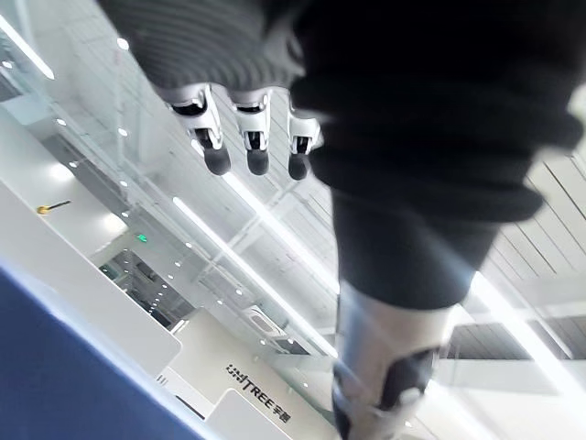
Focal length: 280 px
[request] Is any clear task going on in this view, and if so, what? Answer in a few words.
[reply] No clear task; hand isn't visibly holding anything
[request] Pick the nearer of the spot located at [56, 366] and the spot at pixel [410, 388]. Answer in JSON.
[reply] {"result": "spot at pixel [410, 388]"}
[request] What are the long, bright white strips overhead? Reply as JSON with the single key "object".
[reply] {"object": "ceiling lights"}
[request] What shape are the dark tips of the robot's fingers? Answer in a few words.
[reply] Rounded
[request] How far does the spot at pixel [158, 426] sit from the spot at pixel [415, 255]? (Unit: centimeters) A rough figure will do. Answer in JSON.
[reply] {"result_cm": 10}
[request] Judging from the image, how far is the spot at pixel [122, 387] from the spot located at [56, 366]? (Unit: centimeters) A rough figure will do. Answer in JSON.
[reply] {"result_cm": 2}
